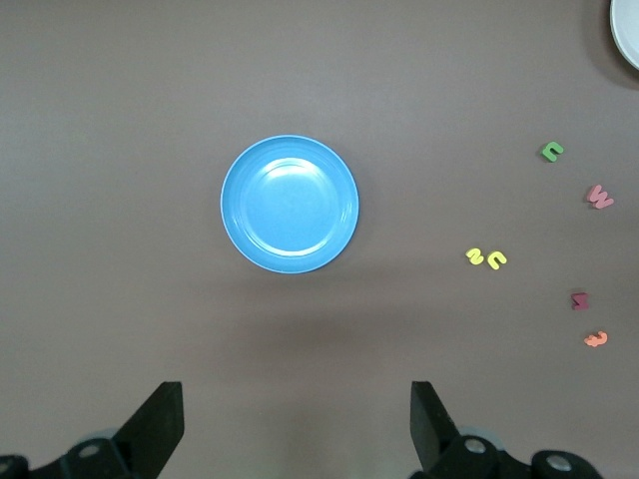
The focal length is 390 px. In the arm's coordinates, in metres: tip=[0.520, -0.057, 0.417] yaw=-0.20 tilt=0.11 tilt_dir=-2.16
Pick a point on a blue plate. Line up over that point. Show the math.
Blue plate: pixel (290, 202)
Spot straight below the gripper: (327, 232)
Gap right in the image ≈ -0.054 m
Gap up in the image ≈ 0.046 m
Image right, in the arm's axes = (cos(yaw), sin(yaw)) = (cos(-0.20), sin(-0.20)) = (0.980, -0.199)
Image up, in the arm's axes = (-sin(yaw), cos(yaw)) = (0.199, 0.980)
Move = gap right × image right + gap up × image up = -0.054 × (0.980, -0.199) + 0.046 × (0.199, 0.980) = (-0.044, 0.056) m
Goal = tip + move = (0.520, -0.057) + (-0.044, 0.056) = (0.476, -0.001) m
Length of the move = √((-0.044)² + 0.056²) = 0.071 m
Lined up already (within 0.02 m)? 0.071 ≥ 0.02, so no
